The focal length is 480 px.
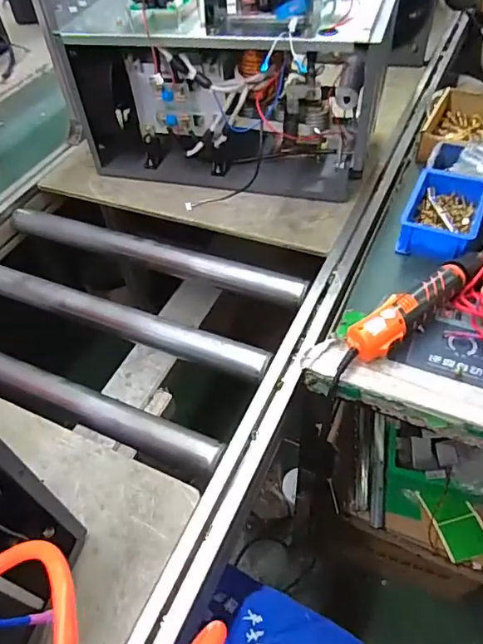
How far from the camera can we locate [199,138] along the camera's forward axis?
0.853 m

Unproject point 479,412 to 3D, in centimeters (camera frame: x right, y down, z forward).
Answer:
(26.2, 10.1, 53.6)

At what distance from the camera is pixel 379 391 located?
1.842ft

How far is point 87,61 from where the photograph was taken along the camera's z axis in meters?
0.802

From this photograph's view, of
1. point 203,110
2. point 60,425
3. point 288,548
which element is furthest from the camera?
point 288,548

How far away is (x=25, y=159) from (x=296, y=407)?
2.779ft

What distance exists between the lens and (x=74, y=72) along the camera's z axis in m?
0.804

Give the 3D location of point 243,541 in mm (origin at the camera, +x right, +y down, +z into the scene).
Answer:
(3, 532, 1133)

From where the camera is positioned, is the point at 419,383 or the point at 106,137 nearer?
the point at 419,383

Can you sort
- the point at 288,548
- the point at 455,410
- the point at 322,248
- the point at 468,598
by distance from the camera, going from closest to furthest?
the point at 455,410 → the point at 322,248 → the point at 468,598 → the point at 288,548

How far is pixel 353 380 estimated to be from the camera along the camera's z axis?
56.9 centimetres

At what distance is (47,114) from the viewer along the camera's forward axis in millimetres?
1135

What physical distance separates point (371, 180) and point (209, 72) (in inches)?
13.11

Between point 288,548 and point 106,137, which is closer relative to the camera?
point 106,137

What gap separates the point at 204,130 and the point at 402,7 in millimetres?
600

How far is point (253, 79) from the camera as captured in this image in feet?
2.510

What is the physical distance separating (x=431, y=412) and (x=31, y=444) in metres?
0.471

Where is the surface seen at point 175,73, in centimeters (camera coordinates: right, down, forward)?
(-10.7, -39.9, 78.0)

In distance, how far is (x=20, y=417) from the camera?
58.6cm

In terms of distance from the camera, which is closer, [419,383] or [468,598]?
[419,383]

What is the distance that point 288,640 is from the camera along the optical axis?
1.590ft

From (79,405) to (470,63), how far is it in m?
1.614

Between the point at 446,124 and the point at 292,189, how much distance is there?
0.319m
